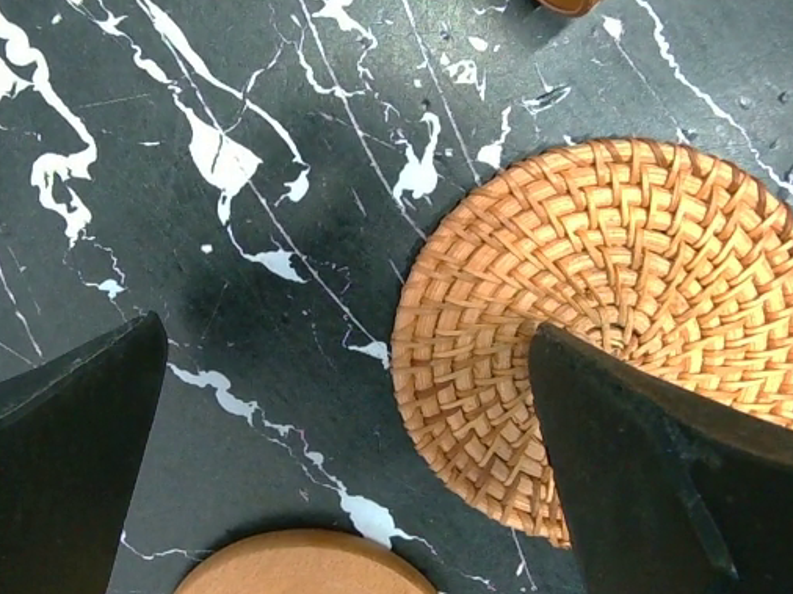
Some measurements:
### Which sideways direction, as seen in the image, moves the gripper toward the orange disc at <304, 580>?
left

### Which way along the image's horizontal axis does the rattan coaster at <641, 246> need to go to meet the orange disc? Reply with left or right.
left

### As the frame is displayed, does the orange disc sit down or up from the rattan coaster at <641, 246>?
down

